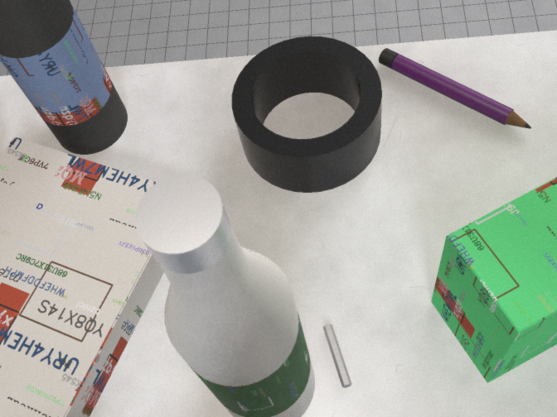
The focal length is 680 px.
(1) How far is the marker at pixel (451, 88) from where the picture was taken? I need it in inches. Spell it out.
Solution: Twenty inches
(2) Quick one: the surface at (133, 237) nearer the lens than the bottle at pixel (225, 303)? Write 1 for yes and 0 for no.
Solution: 0
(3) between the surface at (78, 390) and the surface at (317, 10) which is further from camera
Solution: The surface at (317, 10)
